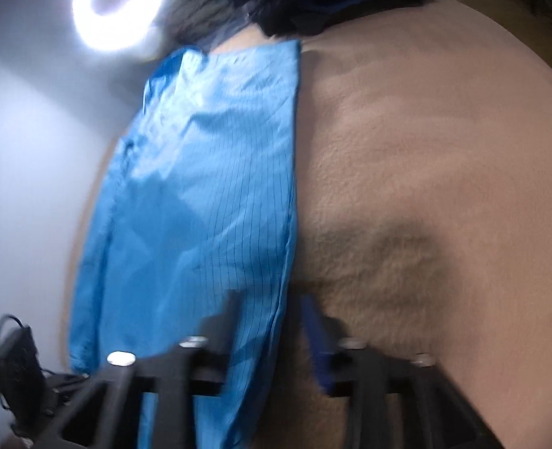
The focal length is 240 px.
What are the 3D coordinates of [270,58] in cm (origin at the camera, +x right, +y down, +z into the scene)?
(-0.4, -19.0, 23.0)

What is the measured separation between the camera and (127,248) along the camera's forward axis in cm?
24.8

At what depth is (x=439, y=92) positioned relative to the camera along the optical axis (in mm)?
124

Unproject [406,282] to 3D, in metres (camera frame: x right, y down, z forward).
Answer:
(0.065, 0.028, 0.105)

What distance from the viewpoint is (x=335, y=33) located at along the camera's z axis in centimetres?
22.7

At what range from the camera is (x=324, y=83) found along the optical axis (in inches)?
7.66

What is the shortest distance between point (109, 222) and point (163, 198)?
172 mm

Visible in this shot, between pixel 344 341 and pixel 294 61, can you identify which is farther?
pixel 294 61

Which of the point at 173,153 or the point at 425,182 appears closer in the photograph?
the point at 425,182

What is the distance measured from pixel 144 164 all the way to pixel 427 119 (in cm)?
33.8

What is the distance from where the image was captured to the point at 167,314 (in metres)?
0.167

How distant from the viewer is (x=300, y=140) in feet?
0.593

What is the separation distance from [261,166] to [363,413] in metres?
0.162

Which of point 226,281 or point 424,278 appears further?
point 226,281

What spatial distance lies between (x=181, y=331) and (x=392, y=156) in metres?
0.184

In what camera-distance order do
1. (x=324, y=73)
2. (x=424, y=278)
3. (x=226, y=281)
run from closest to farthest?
(x=424, y=278) < (x=226, y=281) < (x=324, y=73)

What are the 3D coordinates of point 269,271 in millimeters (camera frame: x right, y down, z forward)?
(-4, 27, 137)

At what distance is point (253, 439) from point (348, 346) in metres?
0.104

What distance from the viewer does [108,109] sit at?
0.611 metres

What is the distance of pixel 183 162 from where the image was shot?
23.4 cm

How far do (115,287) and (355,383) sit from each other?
0.281m

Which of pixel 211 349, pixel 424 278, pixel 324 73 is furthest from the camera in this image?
pixel 324 73

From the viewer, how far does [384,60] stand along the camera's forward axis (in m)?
0.165
